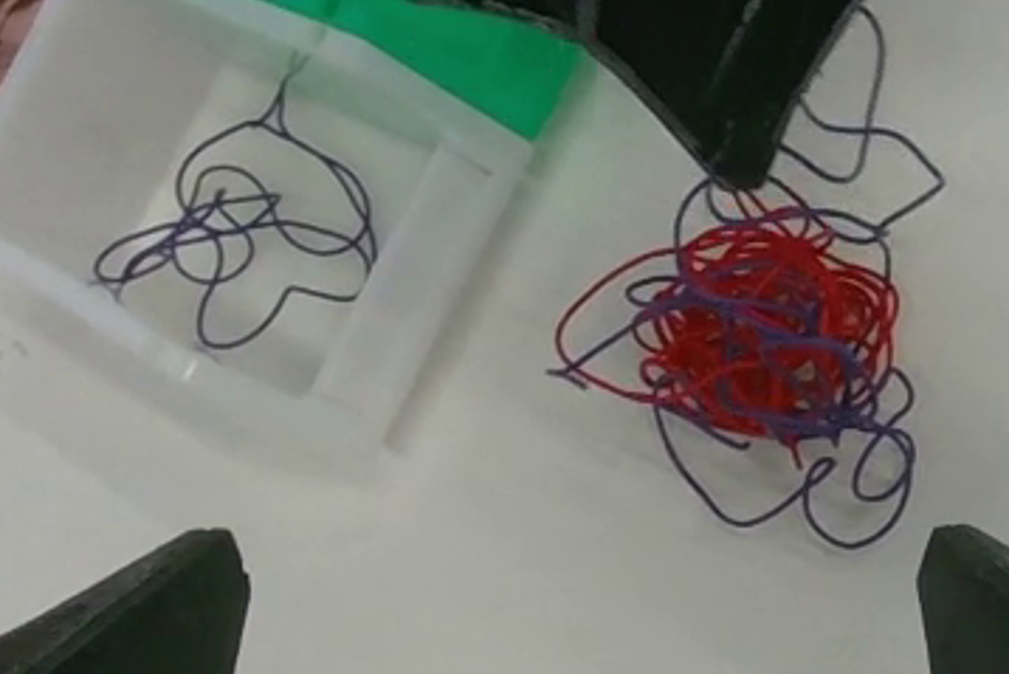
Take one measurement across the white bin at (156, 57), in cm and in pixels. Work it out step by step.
True span ≈ 12.1 cm
Edge pixels: (140, 364), (317, 24)
Span in the image = √((317 - 140)² + (364 - 24)²) = 383 px
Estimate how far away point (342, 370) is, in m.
0.394
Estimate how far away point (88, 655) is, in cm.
10.3
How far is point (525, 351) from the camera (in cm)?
42.0
